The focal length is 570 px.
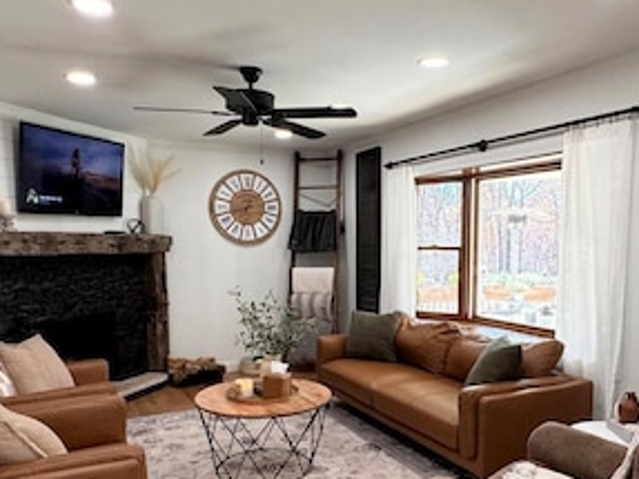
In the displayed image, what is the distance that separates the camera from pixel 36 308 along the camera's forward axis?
4755 mm

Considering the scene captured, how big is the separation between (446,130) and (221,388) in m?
2.75

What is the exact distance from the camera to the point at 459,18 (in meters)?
2.71

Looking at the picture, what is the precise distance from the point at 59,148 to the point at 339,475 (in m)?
3.37

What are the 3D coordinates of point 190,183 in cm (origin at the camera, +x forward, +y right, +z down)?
(594, -129, -51)

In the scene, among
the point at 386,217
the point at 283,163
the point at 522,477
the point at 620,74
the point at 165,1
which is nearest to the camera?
the point at 522,477

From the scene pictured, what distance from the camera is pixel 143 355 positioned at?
18.0 feet

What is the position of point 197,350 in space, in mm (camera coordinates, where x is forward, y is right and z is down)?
(5909, -1268, 1210)

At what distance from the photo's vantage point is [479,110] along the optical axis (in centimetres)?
434

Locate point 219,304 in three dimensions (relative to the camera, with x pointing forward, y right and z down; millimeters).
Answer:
(6035, -1047, 731)

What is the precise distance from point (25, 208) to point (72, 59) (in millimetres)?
1708

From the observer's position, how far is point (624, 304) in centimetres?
315

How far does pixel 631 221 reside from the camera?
3147 millimetres

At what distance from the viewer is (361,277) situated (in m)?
5.82

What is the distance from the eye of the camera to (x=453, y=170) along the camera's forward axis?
15.5 feet

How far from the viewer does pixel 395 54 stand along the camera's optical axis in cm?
322

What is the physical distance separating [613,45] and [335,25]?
150 centimetres

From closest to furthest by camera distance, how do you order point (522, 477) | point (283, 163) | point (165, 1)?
point (522, 477), point (165, 1), point (283, 163)

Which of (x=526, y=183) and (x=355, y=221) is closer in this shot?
(x=526, y=183)

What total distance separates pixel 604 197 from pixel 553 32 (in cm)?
98

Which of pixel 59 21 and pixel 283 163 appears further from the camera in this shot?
pixel 283 163

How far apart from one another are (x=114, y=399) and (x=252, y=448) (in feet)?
3.72
